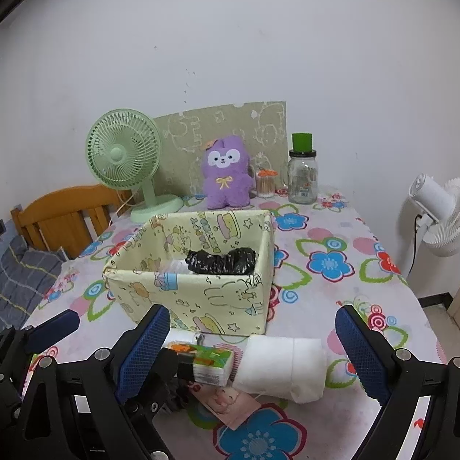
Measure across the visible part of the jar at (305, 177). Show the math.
Physical size ≈ 7.7 cm
Endpoints: (287, 177), (317, 177)
Size in the image = 317 - 287 = 30 px
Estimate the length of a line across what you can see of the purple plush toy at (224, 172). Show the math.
Physical size ≈ 12.1 cm
Endpoints: (203, 174), (247, 170)
Size in the image = sqrt((247 - 203)^2 + (174 - 170)^2) = 44 px
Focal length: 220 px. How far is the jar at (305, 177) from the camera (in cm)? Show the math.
Depth = focal length * physical size / size in the image = 220 * 7.7 / 30 = 56.5 cm
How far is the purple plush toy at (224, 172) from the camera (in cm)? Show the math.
Depth = focal length * physical size / size in the image = 220 * 12.1 / 44 = 60.5 cm
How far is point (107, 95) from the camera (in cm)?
51.9
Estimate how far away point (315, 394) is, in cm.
16.7
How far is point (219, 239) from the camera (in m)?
0.348
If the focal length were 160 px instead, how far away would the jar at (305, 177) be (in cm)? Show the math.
Depth = focal length * physical size / size in the image = 160 * 7.7 / 30 = 41.1 cm
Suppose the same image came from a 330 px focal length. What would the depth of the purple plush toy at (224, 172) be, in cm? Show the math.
Depth = focal length * physical size / size in the image = 330 * 12.1 / 44 = 90.8 cm
